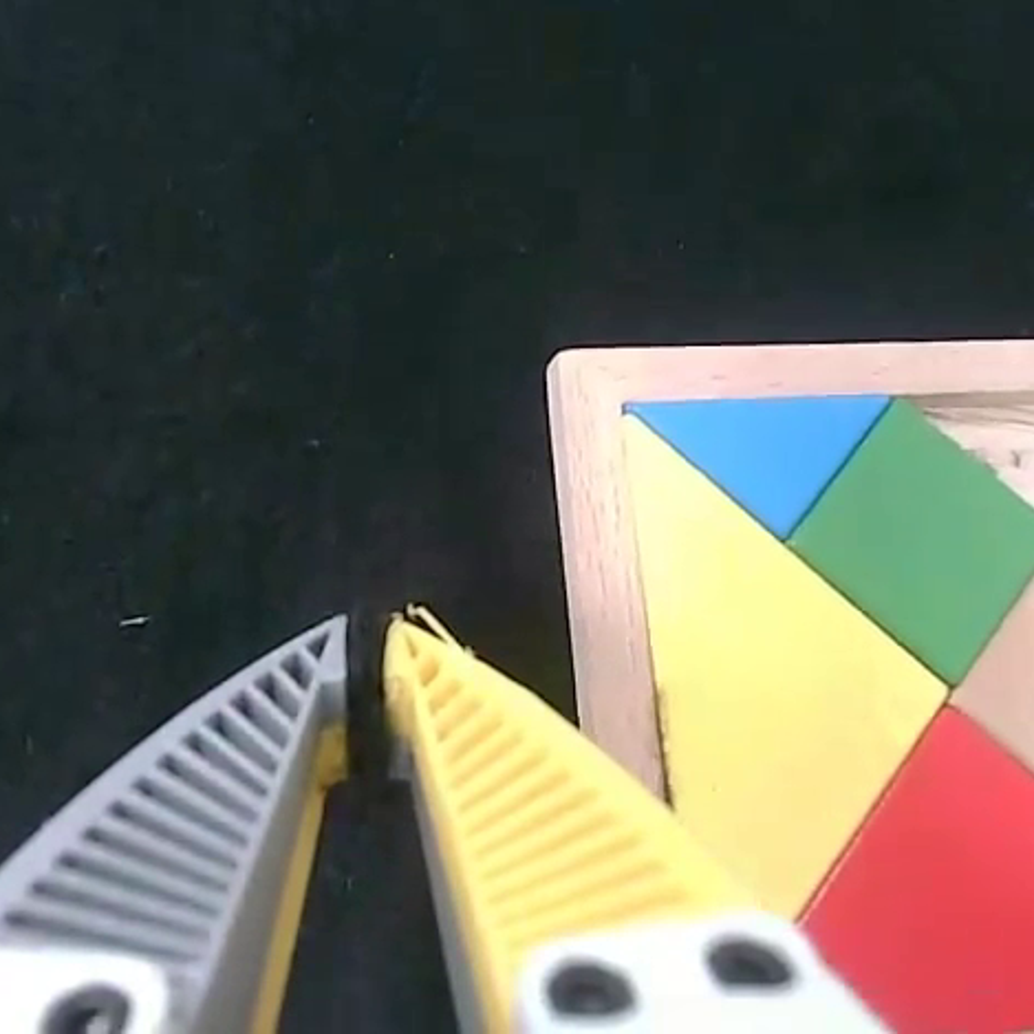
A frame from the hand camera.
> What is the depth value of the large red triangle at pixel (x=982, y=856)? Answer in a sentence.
The camera is 6.5 in from the large red triangle at pixel (x=982, y=856).
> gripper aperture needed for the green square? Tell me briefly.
roughly 1.5 in
